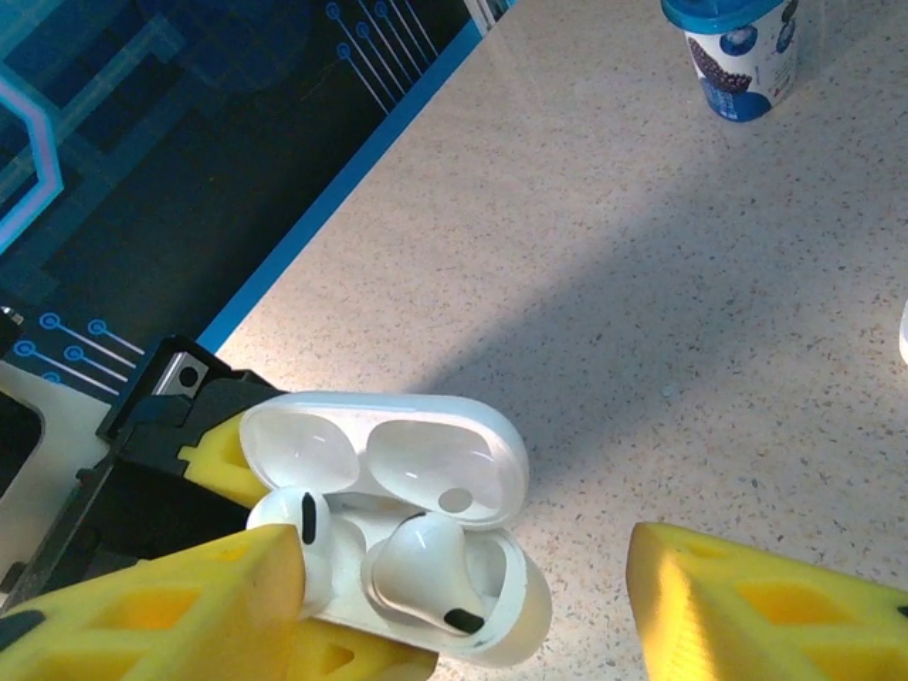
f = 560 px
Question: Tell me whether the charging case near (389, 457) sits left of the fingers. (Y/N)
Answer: Y

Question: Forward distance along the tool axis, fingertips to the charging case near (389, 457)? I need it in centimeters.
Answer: 1.1 cm

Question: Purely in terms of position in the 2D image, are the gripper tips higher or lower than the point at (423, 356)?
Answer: lower

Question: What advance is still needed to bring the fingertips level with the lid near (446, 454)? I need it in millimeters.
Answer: 8 mm

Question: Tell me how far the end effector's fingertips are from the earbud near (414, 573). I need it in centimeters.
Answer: 0.9 cm

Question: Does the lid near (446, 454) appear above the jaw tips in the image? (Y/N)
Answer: Y

